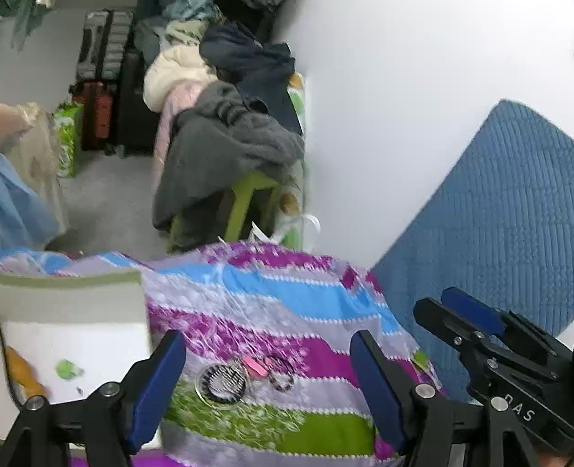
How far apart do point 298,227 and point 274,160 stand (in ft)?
0.682

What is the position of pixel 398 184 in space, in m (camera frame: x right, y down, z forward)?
(0.262, -0.119, 0.614)

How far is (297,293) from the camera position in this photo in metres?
0.453

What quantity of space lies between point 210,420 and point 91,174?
1371 millimetres

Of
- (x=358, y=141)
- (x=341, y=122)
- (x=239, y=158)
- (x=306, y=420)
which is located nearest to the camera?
(x=306, y=420)

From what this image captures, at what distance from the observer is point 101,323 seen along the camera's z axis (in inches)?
11.23

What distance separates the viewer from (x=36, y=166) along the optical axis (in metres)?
0.474

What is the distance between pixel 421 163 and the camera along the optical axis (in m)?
0.552

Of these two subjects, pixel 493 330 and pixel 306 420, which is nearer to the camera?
pixel 493 330

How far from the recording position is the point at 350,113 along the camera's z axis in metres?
0.769

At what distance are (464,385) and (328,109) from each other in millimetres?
851

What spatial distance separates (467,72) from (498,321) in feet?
1.747

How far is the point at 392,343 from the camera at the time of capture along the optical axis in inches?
17.72

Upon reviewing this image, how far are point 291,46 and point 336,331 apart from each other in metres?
1.217

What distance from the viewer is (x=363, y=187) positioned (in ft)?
2.365

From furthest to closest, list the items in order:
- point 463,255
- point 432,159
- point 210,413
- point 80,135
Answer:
point 80,135 > point 432,159 > point 463,255 > point 210,413

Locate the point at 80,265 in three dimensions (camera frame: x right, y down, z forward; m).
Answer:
(-0.296, 0.039, 0.322)

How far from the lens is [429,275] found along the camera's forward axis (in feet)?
1.513

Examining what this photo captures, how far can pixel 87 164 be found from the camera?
3.918 ft

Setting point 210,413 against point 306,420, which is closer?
point 210,413

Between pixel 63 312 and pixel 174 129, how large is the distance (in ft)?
2.363

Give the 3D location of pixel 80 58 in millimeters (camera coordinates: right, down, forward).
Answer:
(-997, -925, 907)

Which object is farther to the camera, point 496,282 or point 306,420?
point 496,282
